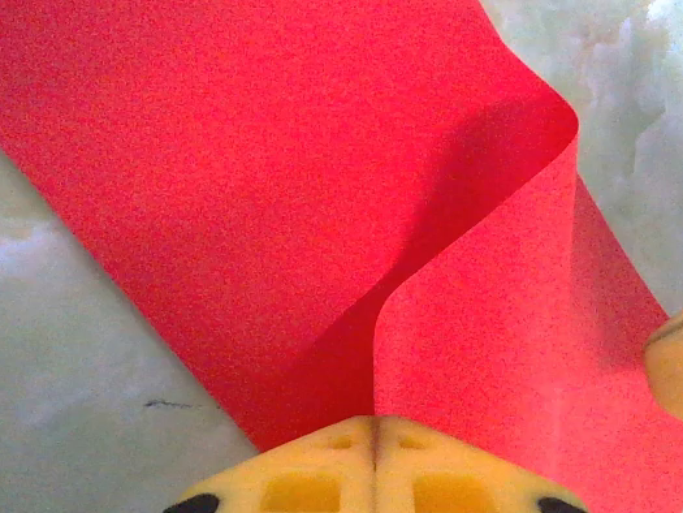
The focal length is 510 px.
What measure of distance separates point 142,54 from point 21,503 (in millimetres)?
69

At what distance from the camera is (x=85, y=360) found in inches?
3.09

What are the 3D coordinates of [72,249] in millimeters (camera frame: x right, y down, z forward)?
(-40, -1, 79)

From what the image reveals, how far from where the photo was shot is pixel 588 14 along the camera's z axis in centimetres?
13.4

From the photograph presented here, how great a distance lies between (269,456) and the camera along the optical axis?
0.248ft

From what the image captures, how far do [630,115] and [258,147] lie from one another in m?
0.109

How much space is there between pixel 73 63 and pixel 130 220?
2.5 cm

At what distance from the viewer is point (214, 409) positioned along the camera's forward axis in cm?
8.6

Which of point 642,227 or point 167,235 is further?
point 642,227

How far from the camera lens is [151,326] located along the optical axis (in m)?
0.083

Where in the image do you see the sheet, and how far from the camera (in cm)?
(241, 150), 9.0 cm

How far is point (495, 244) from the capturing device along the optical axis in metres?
0.112

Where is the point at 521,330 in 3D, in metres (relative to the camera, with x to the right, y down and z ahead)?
(0.040, 0.016, 0.113)

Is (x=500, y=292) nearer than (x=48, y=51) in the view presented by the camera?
No

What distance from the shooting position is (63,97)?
0.079 meters

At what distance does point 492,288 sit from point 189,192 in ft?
0.214

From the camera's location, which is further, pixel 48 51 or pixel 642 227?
pixel 642 227

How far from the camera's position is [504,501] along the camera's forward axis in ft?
0.204
